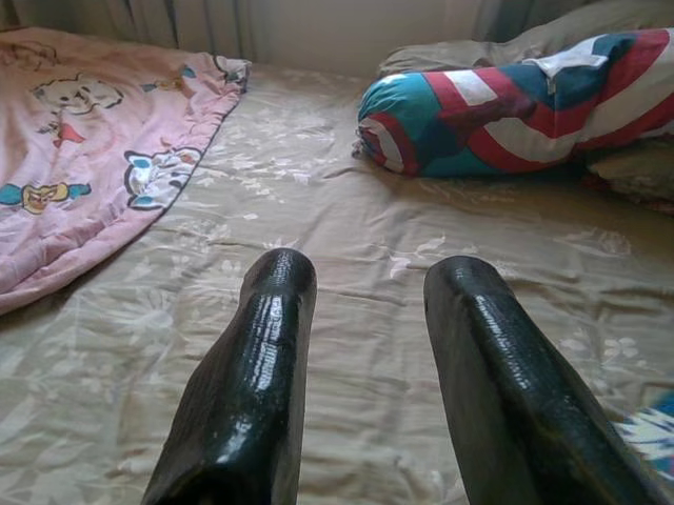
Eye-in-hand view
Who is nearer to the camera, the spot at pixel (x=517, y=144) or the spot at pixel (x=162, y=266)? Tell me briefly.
Looks like the spot at pixel (x=162, y=266).

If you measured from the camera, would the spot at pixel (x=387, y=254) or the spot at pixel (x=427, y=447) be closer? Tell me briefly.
The spot at pixel (x=427, y=447) sits closer.

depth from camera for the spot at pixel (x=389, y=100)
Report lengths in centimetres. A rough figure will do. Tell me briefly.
Approximately 78 cm.

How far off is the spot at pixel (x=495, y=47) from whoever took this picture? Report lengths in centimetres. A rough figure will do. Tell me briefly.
It's 98 cm away.

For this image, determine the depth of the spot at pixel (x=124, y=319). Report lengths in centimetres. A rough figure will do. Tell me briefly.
Approximately 51 cm.

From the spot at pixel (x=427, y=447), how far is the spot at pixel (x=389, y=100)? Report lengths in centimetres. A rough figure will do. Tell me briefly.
They're about 60 cm apart.

